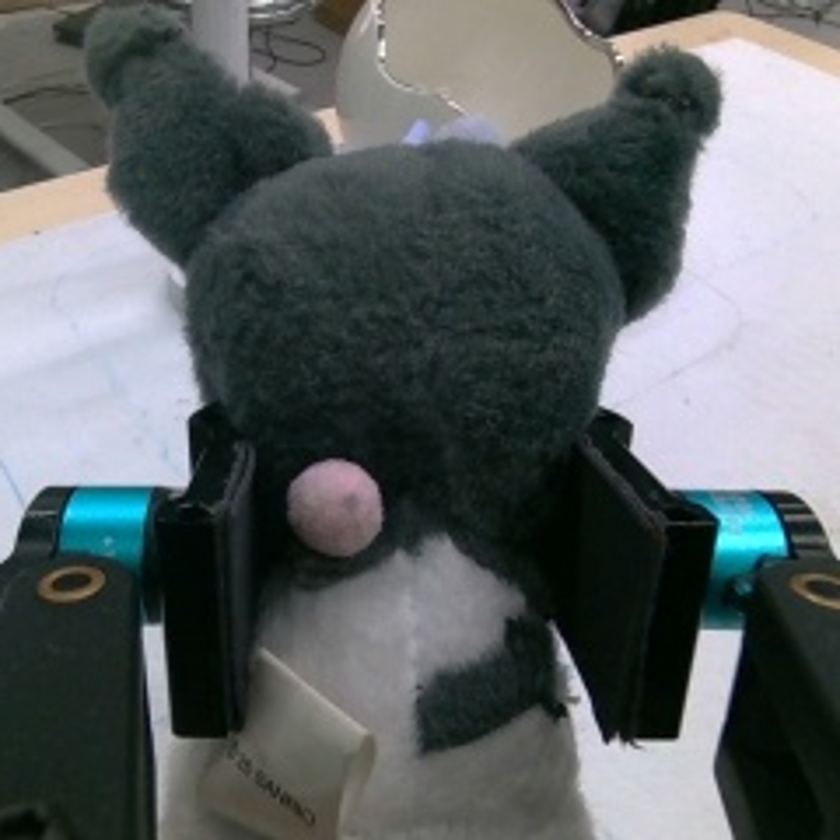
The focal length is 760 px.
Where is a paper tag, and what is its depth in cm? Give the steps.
Pixel: (285, 778)
Endpoints: (244, 733), (360, 790)
Span in pixels = sqrt((360 - 244)^2 + (790 - 733)^2) = 129 px
Actual span: about 1.3 cm
Distance = focal length * actual span / span in pixels = 760 * 1.3 / 129 = 7.7 cm
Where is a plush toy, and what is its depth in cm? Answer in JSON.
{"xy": [418, 285], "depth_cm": 8.0}
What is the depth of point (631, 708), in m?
0.078
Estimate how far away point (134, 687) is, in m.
0.057
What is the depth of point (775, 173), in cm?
46.9
